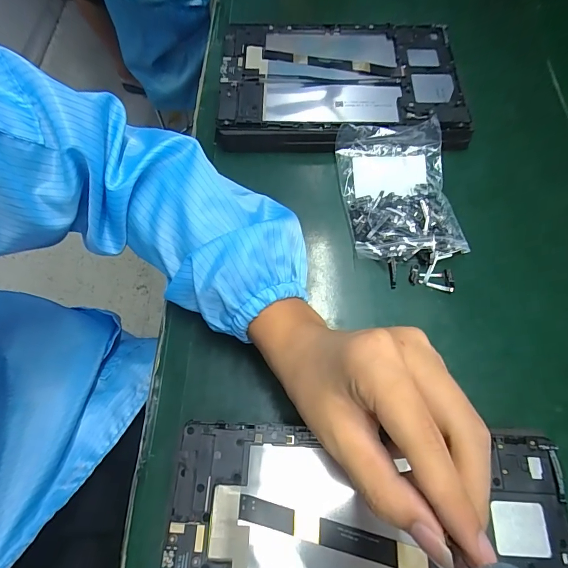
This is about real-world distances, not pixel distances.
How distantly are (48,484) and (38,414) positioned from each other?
7.2cm

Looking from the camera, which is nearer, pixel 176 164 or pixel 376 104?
pixel 176 164

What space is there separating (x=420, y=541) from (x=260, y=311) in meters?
0.140

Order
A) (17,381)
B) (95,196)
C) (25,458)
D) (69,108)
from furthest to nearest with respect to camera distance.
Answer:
(17,381)
(25,458)
(95,196)
(69,108)

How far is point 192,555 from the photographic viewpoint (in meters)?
0.215

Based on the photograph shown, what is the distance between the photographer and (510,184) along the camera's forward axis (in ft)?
1.214

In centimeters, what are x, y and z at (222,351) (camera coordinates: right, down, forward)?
(-4.9, 5.4, 29.8)

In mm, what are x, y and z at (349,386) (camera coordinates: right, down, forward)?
(30, 47, 170)

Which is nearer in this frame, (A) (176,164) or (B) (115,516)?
(A) (176,164)

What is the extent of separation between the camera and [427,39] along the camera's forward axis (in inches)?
15.86

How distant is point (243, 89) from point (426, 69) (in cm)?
19.0

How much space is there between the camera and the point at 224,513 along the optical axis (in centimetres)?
22.5

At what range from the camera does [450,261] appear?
318mm

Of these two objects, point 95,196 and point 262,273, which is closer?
point 262,273

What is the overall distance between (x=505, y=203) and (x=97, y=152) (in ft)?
1.161

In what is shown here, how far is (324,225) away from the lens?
45.1cm

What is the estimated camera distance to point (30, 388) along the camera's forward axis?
1.223 ft

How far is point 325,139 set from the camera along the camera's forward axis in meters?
0.359

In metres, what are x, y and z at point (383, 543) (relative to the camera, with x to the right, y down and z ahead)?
(0.059, 0.154, 0.221)

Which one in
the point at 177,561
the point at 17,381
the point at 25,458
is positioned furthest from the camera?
the point at 17,381

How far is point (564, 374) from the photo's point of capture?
0.935ft

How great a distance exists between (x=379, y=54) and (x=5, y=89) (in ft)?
1.143

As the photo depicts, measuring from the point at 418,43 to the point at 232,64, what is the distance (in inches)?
7.97
